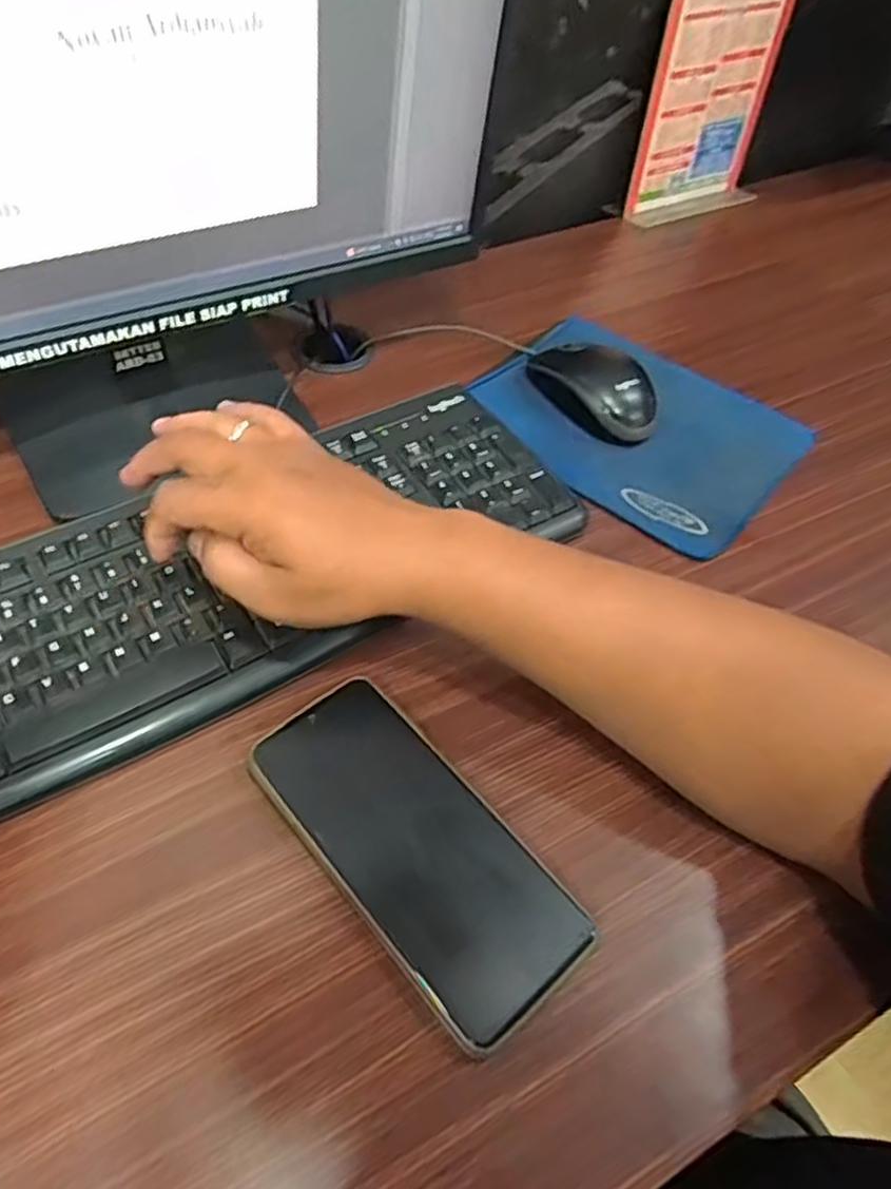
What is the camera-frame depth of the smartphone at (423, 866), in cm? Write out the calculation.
Opposite edges: (310, 705), (542, 1002)
Physical size parallel to the image plane ≈ 17.3 cm
Apparent size = √((542 - 310)² + (1002 - 705)²) = 377 px
Focal length ≈ 740 px
Depth = focal length × physical size / apparent size = 740 × 17.3 / 377 = 34.0 cm
